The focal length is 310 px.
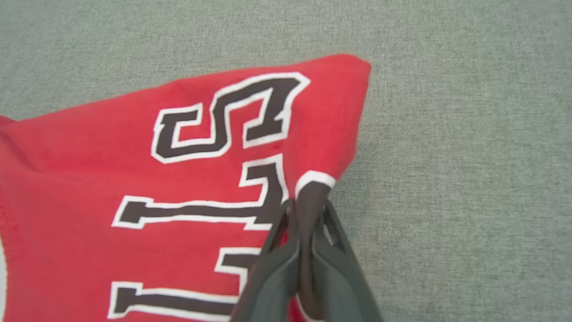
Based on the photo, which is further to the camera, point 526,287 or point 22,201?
point 22,201

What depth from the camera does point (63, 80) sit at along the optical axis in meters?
0.204

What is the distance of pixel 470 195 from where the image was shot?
13.6 centimetres

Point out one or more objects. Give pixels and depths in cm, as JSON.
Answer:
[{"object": "garment", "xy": [81, 209], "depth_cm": 15.2}]

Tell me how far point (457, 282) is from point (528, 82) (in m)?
0.110

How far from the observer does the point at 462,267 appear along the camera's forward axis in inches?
4.94

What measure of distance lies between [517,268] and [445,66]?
0.105m

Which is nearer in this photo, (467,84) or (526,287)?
(526,287)

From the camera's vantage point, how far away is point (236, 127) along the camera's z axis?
149 mm

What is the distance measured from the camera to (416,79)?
165 millimetres

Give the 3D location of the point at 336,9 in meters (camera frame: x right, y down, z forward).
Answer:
(0.031, -0.092, 0.194)

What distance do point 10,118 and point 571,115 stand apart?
321 mm

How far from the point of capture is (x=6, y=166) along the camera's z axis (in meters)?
0.162

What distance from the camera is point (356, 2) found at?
0.194 meters

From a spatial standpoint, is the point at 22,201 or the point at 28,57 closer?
the point at 22,201

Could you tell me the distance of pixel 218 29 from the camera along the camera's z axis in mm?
201

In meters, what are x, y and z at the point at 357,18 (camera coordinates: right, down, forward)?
(0.042, -0.084, 0.188)

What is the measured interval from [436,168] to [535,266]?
5.7cm
